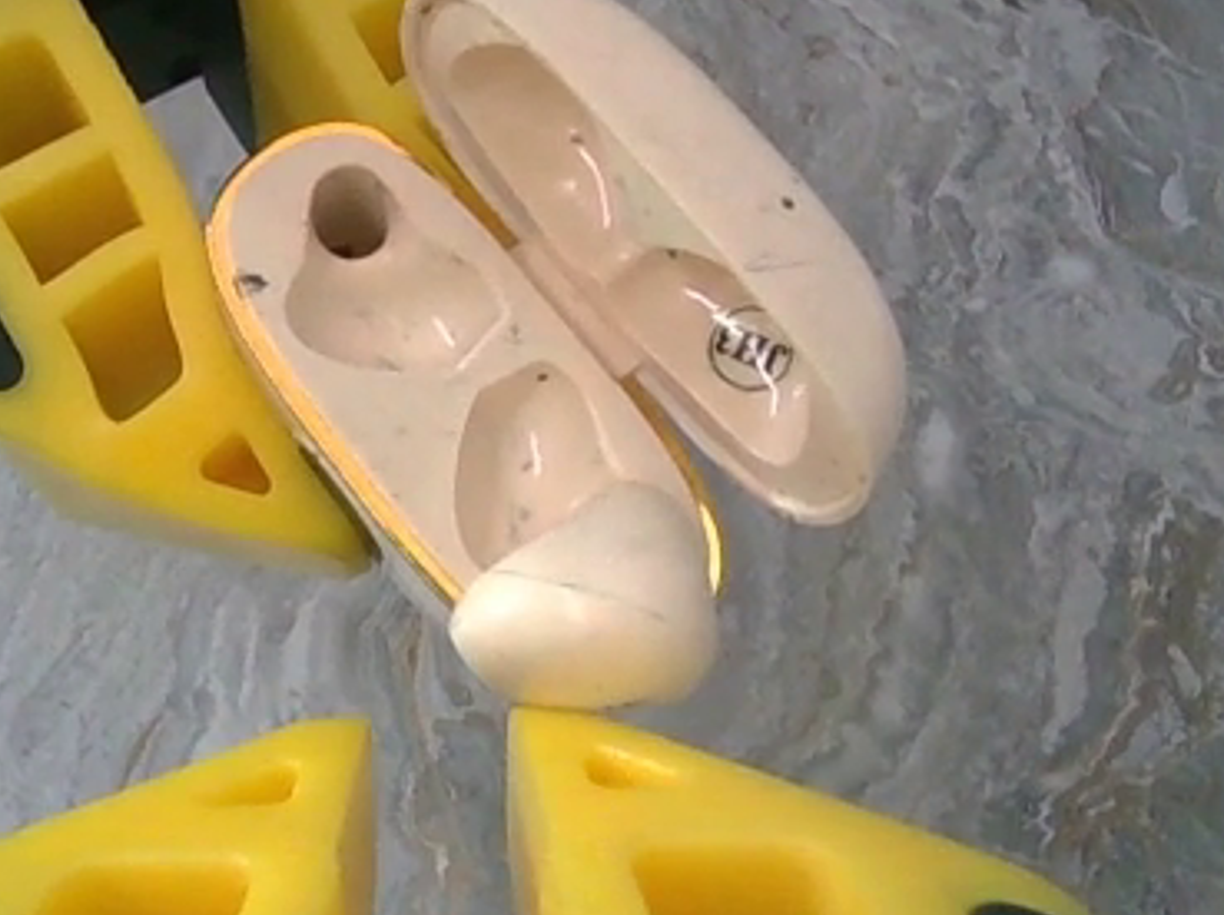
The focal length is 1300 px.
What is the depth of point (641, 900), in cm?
6.5
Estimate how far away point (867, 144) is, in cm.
52.5
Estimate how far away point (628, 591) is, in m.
0.092
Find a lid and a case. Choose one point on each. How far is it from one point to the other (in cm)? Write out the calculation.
Lid: at (714, 283), depth ≈ 9.9 cm
Case: at (479, 382), depth ≈ 10.3 cm
Offset across the image ≈ 1.9 cm
Depth offset = 10.3 - 9.9 = 0.4 cm
Straight-line distance = sqrt(offset across the image^2 + depth offset^2) = sqrt(1.9^2 + 0.4^2) = 1.9 cm
